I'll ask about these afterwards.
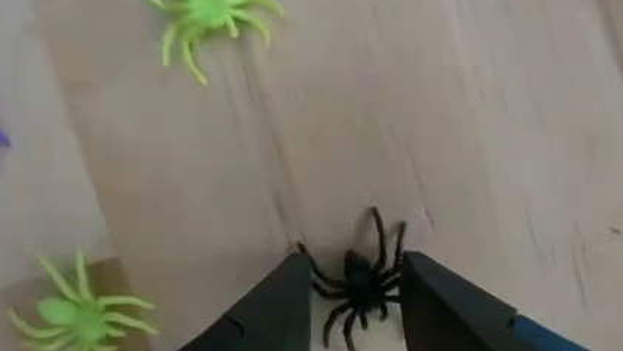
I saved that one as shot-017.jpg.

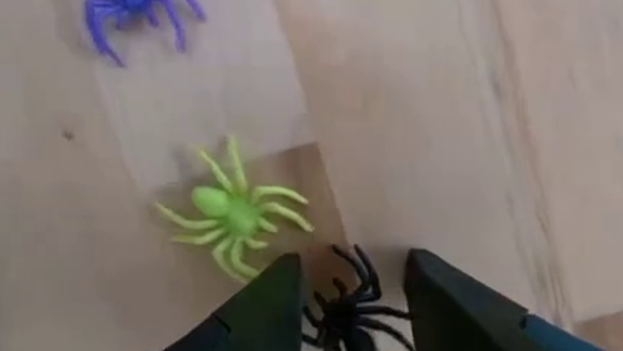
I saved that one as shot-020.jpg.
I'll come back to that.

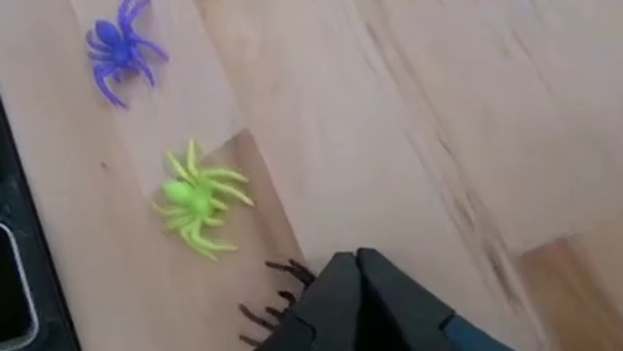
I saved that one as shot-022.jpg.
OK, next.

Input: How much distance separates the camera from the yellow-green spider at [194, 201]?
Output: 132 mm
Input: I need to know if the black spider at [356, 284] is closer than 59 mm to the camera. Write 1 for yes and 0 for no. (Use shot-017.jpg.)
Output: 0
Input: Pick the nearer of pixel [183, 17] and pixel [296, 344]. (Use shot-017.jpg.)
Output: Pixel [296, 344]
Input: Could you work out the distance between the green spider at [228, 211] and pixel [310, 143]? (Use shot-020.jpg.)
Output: 24 mm
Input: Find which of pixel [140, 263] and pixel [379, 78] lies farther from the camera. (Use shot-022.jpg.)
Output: Pixel [140, 263]
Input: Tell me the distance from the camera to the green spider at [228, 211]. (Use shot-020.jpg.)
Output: 108 mm
